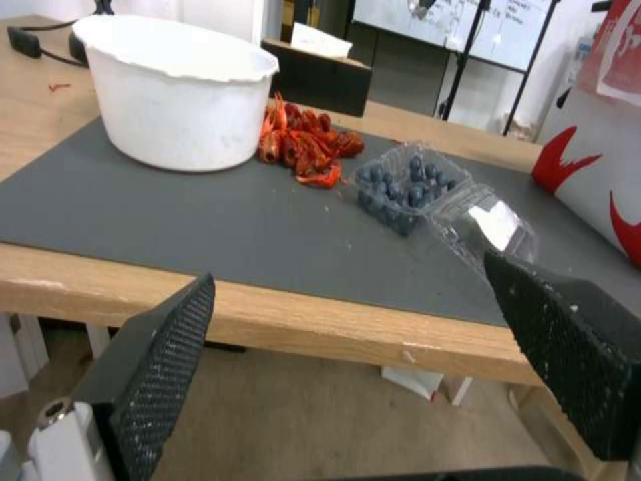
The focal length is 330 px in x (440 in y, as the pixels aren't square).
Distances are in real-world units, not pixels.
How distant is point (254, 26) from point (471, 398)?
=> ~125.5 cm
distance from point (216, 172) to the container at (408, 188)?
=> Best guess: 26.0 cm.
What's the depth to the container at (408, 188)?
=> I'd say 45.8 cm.
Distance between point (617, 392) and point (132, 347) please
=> Estimated: 11.0 cm.
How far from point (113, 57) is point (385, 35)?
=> Straight line: 264.7 cm.
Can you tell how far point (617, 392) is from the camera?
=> I'd say 6.9 cm.
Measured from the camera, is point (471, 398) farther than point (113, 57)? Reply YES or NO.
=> YES
